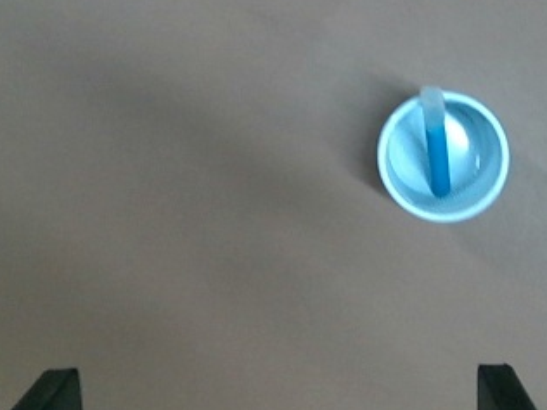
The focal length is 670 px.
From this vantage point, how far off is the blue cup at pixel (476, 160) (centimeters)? Around 53.6 centimeters.
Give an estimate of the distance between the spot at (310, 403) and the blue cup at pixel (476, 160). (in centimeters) Around 25.1 centimeters.
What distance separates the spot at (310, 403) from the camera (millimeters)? Around 592 millimeters.
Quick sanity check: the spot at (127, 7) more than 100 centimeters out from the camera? No.
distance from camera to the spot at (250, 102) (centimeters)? Around 57.1 centimeters.
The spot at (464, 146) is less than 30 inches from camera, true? Yes.
